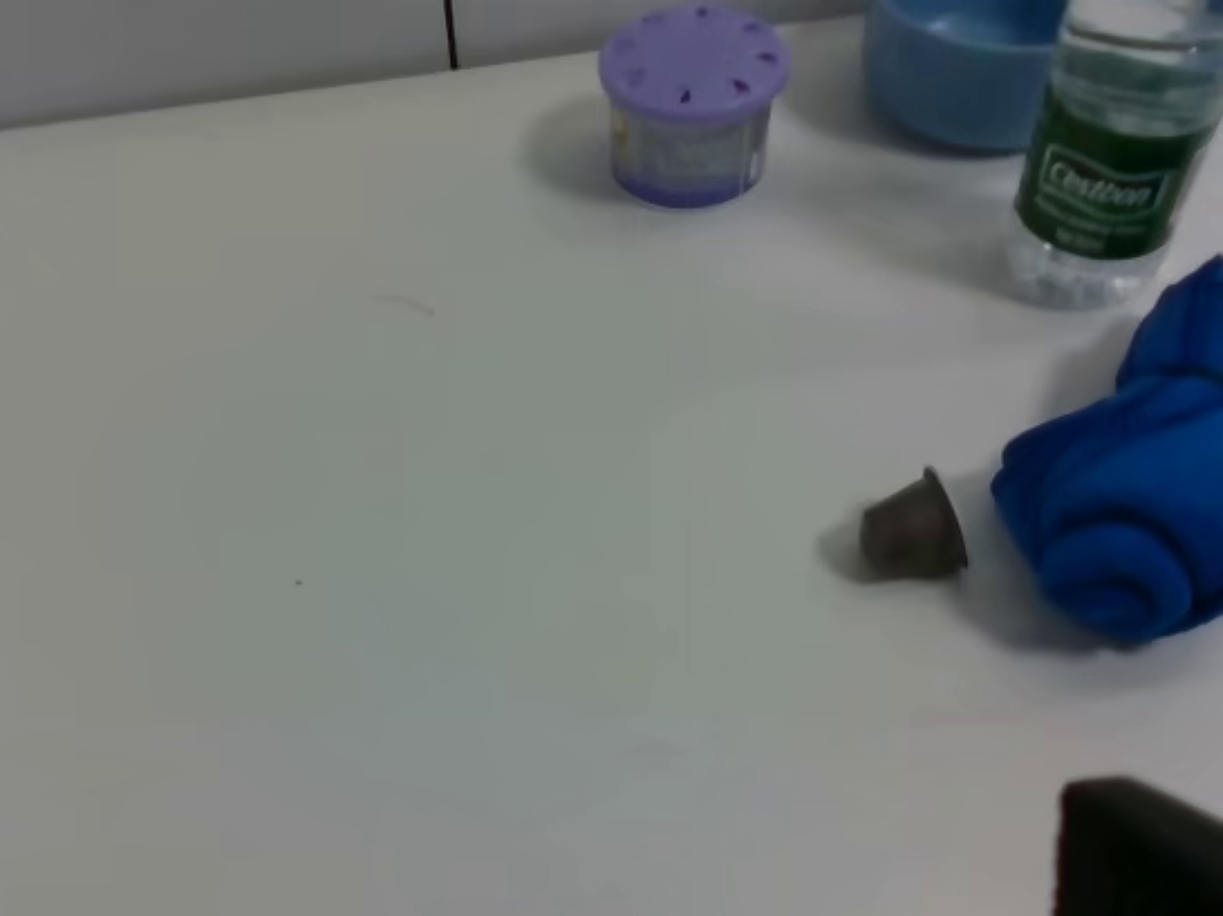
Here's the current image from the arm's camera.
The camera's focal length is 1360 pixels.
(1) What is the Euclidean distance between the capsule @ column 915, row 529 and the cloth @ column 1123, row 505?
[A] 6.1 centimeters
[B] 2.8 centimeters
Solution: [A] 6.1 centimeters
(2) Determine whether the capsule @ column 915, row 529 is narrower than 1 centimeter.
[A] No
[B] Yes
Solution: [A] No
